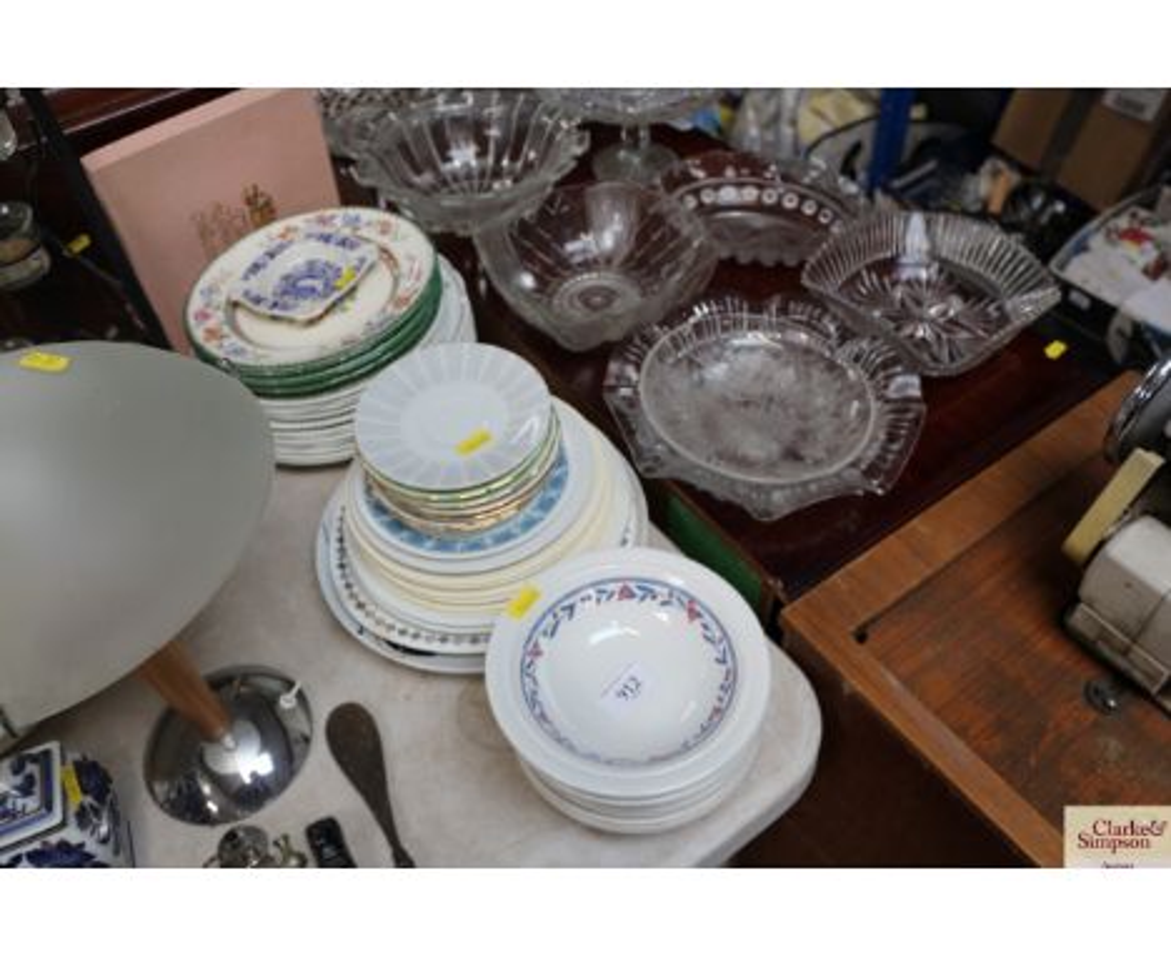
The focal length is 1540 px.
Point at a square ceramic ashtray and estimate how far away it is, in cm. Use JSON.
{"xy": [304, 276], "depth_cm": 133.0}
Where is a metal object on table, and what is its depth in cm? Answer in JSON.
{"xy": [366, 769], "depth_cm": 114.7}
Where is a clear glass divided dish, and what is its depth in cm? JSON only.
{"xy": [764, 404], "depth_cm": 132.8}
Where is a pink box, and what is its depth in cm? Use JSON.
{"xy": [211, 186], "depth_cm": 134.0}
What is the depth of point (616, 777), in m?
1.062
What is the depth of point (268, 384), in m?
1.260
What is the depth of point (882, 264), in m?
1.425
